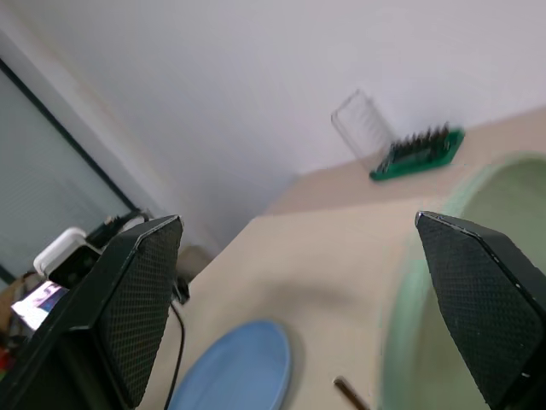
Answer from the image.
**Question:** How far does the surface at (160, 260) sit from the surface at (293, 361)?
A: 364 mm
B: 223 mm
**Answer:** A: 364 mm

**Question:** The surface at (160, 260) vs the surface at (458, 200): is the first one nearer the camera?
A: No
B: Yes
**Answer:** B: Yes

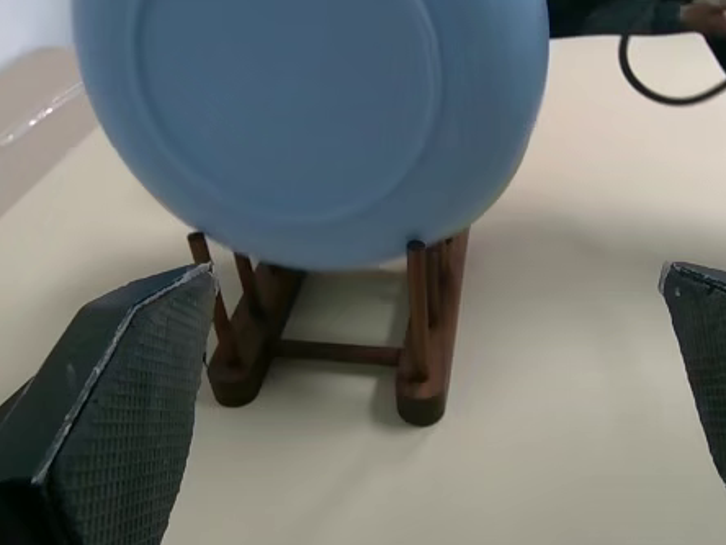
**Question:** How far does the surface at (337, 295) sit from the surface at (412, 64)?
A: 192 mm
B: 126 mm
**Answer:** A: 192 mm

**Question:** The surface at (337, 295) vs the surface at (421, 445): is the first one nearer the camera?
A: No
B: Yes
**Answer:** A: No

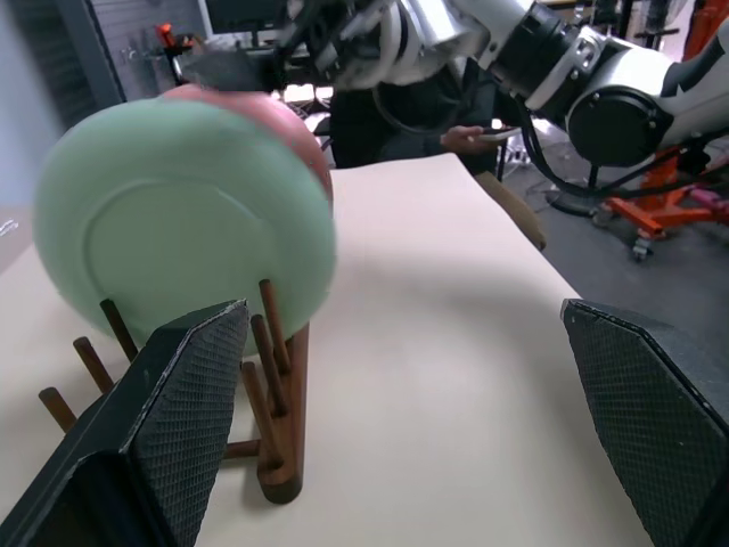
**Question:** How far does the surface at (289, 117) sit from the surface at (146, 128)?
A: 111 mm
B: 165 mm
**Answer:** A: 111 mm

**Question:** The surface at (193, 392) vs the surface at (289, 117): is the first one nearer the camera?
A: Yes
B: No
**Answer:** A: Yes

